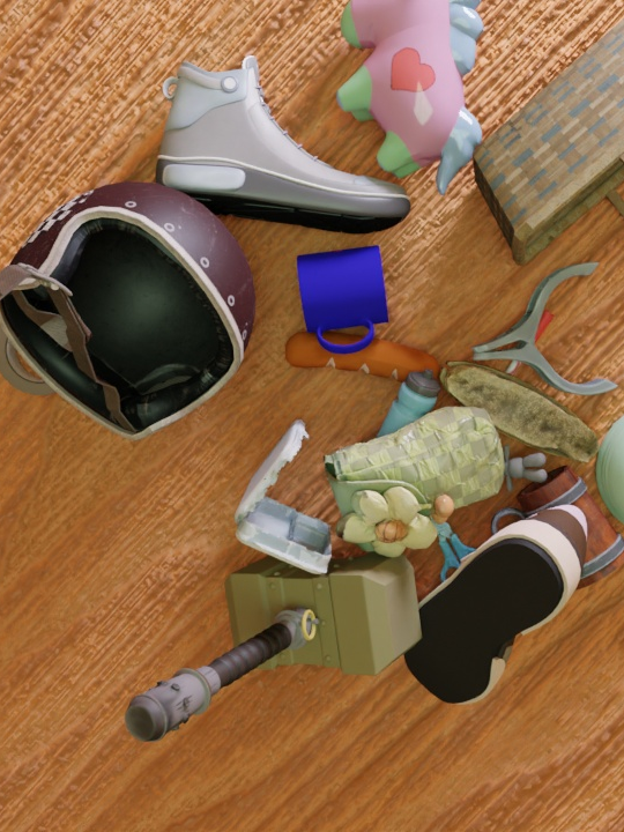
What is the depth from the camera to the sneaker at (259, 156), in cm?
106.7
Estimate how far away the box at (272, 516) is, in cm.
104.1
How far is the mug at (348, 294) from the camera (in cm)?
107.6
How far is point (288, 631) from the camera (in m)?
0.93
